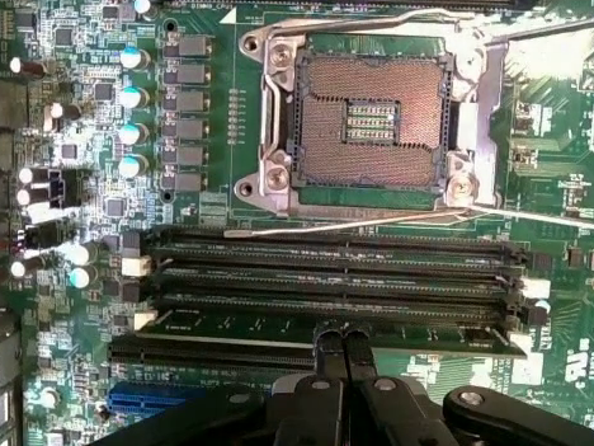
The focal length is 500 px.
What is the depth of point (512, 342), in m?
0.178
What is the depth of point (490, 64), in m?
0.175
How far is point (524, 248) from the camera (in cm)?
19.2
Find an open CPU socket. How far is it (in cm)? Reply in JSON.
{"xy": [364, 131], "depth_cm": 19.1}
